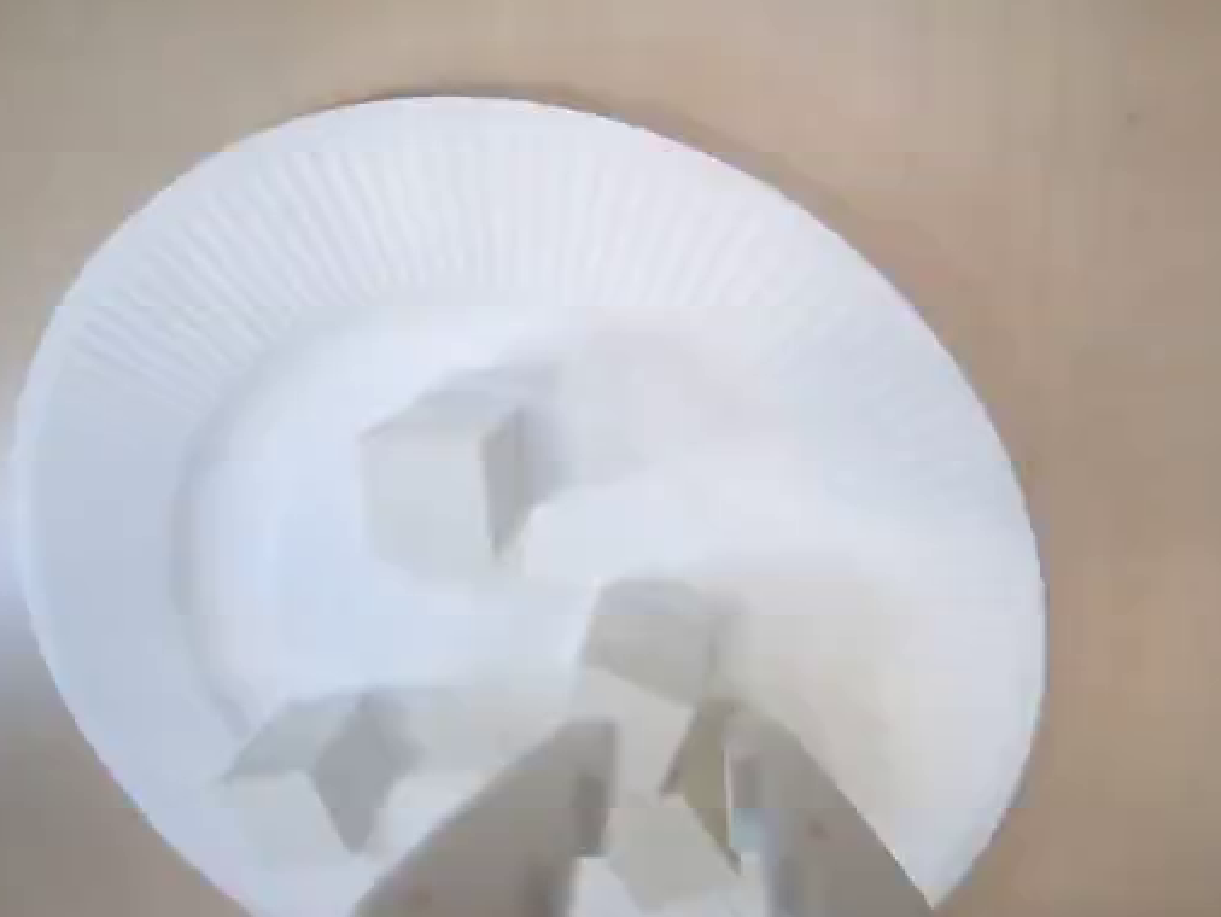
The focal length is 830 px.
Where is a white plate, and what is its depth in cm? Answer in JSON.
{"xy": [814, 466], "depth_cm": 14.4}
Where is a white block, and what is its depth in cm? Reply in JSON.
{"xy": [445, 469], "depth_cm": 13.6}
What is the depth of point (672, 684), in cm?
14.0
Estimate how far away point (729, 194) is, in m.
0.127
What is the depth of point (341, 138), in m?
0.136
